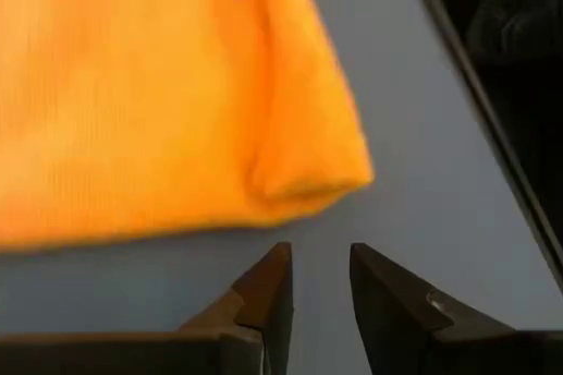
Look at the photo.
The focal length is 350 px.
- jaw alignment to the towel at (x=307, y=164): left: 0 in, up: 1 in
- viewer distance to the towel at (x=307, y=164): 5 in
